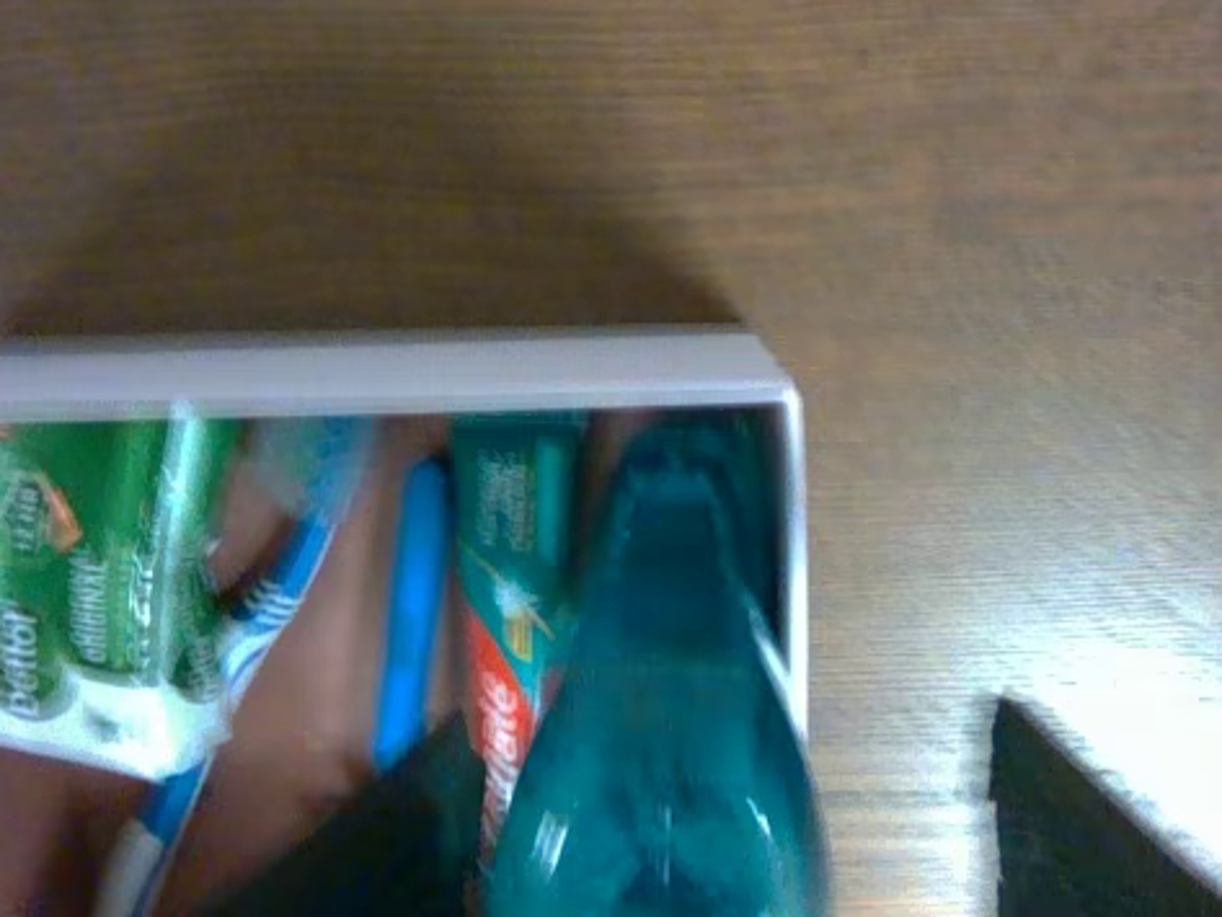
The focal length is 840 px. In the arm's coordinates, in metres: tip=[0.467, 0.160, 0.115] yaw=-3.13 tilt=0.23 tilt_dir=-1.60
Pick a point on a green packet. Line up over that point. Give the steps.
Green packet: pixel (91, 672)
Spot straight below the gripper: (694, 491)
Error right in the picture ≈ -0.132 m
Error up in the picture ≈ -0.031 m
Picture right, in the arm's axes = (cos(yaw), sin(yaw)) = (cos(-3.13), sin(-3.13)) = (-1.000, -0.012)
Picture up, in the arm's axes = (-sin(yaw), cos(yaw)) = (0.012, -1.000)
Move = error right × picture right + error up × picture up = -0.132 × (-1.000, -0.012) + (-0.031) × (0.012, -1.000) = (0.132, 0.033) m
New position = tip + move = (0.467, 0.160) + (0.132, 0.033) = (0.599, 0.193) m
Length of the move = √(0.132² + 0.033²) = 0.136 m
Lined up before moving (within 0.02 m)? 0.136 ≥ 0.02, so no
